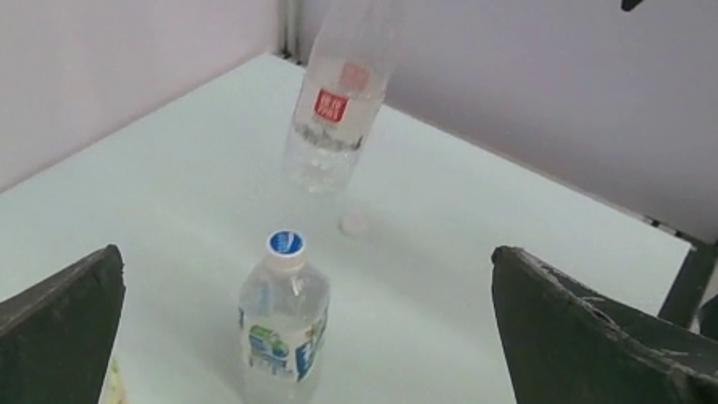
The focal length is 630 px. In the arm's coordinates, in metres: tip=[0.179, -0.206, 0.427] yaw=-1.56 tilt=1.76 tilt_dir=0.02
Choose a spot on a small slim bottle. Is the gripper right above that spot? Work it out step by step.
Small slim bottle: at (333, 107)
Going straight down, the gripper lands: below the picture
Offset right in the picture ~ 0.021 m
Offset up in the picture ~ 0.311 m
Picture right, in the arm's axes = (cos(yaw), sin(yaw)) = (cos(-1.56), sin(-1.56)) = (0.011, -1.000)
Picture up, in the arm's axes = (-sin(yaw), cos(yaw)) = (1.000, 0.011)
Move = offset right * picture right + offset up * picture up = 0.021 * (0.011, -1.000) + 0.311 * (1.000, 0.011) = (0.311, -0.018) m
Target = tip + move = (0.179, -0.206) + (0.311, -0.018) = (0.490, -0.224) m
Length of the move = sqrt(0.311**2 + (-0.018)**2) = 0.312 m
Lined up (within 0.02 m)? 0.312 >= 0.02, so no
